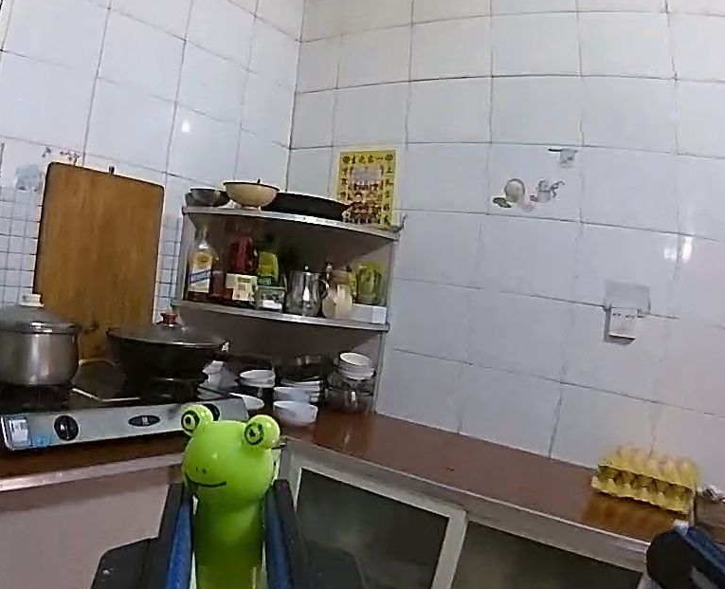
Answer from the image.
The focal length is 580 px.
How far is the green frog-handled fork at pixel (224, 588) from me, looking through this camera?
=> 0.11m.
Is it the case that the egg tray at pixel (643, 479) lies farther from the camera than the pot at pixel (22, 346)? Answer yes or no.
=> Yes.
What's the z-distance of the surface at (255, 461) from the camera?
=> 0.11m.
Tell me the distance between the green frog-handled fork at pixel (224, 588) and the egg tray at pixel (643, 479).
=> 1.53m.
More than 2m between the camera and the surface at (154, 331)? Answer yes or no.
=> No.
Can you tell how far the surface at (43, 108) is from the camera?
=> 1.44m.
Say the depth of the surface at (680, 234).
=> 1.61m.
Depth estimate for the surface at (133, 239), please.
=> 1.73m.
